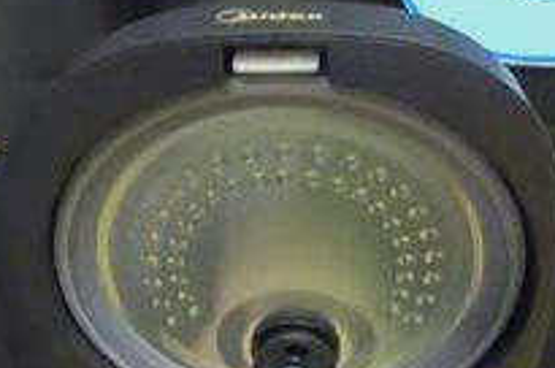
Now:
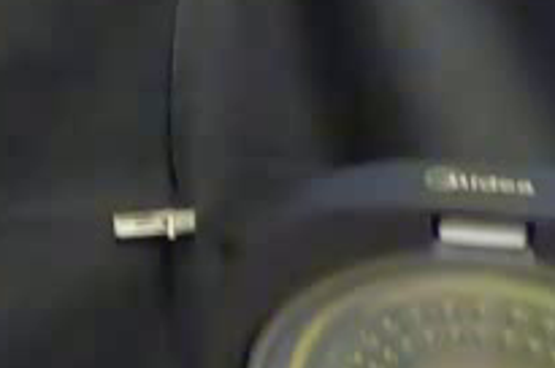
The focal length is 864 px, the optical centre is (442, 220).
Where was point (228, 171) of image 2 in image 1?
[23, 96]
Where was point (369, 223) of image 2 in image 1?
[163, 66]
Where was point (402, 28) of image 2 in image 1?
out of view
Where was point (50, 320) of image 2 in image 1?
out of view
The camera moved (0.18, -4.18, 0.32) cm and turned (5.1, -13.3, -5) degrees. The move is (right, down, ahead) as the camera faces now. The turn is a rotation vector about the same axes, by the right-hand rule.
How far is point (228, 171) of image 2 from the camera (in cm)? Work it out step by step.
In image 1: (23, 96)
Lens distortion: too large to triangulate
Estimated depth ≈ 100.3 cm
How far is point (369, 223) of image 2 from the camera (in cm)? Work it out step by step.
In image 1: (163, 66)
Lens distortion: too large to triangulate
Estimated depth ≈ 30.4 cm
